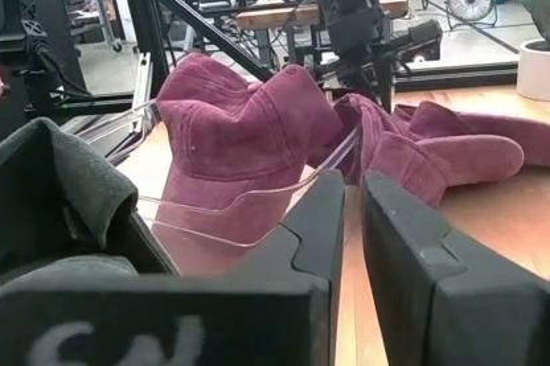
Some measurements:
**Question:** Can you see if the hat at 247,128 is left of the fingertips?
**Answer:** Yep.

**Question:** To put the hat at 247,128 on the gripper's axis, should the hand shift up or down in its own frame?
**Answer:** down

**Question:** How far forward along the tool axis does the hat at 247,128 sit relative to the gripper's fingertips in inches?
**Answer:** 8.7

